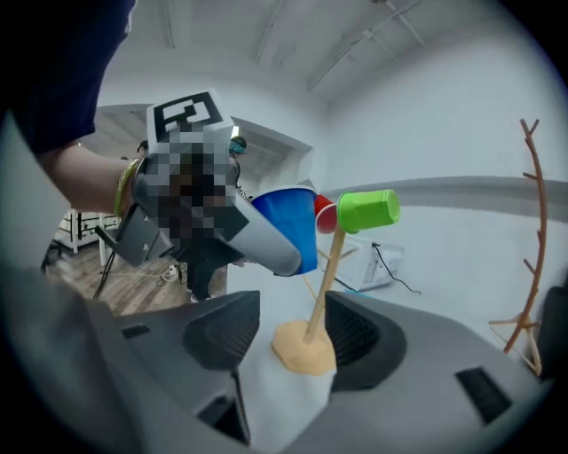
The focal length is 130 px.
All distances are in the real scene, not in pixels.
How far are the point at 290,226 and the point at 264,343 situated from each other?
28.3 cm

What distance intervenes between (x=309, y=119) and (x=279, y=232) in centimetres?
228.0

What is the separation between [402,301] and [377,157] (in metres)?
1.134

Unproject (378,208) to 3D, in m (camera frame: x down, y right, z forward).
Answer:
(-0.019, 0.115, 0.153)

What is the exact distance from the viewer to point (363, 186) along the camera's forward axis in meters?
1.165

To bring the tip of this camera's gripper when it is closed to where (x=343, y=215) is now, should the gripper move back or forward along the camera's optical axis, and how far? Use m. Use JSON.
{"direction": "forward", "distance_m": 0.092}

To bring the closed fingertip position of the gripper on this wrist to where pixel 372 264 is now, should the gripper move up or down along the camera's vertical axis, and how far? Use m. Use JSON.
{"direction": "down", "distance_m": 0.137}

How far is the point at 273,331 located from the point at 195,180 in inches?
13.79

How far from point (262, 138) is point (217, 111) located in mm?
4069

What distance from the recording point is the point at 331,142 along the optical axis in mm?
1688

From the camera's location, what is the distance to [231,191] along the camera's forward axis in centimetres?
10.2

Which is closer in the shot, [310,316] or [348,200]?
[348,200]

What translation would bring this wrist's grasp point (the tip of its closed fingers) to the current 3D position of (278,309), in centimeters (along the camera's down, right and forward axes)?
(20.7, -2.6, 25.9)

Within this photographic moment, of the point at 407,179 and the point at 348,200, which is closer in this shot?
the point at 348,200

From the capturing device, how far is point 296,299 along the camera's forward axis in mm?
442

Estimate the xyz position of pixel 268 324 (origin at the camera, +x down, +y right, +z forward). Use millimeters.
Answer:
(258, -53, 294)

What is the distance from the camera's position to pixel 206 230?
10.2 cm

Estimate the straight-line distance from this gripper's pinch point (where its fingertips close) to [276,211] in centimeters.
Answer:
6.5

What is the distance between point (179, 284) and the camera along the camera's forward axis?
49.11 inches

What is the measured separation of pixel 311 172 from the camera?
171.1 cm

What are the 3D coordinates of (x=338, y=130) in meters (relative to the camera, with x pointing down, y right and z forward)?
(-1.280, 0.679, 1.561)

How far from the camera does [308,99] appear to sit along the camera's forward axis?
1.665m

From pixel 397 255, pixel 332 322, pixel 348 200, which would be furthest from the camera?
pixel 397 255

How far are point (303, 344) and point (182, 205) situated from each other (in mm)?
337

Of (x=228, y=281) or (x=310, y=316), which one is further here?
(x=228, y=281)

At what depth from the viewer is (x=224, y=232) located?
0.100m

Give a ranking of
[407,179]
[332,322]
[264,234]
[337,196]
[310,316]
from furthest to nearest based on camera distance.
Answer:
[337,196]
[407,179]
[310,316]
[264,234]
[332,322]
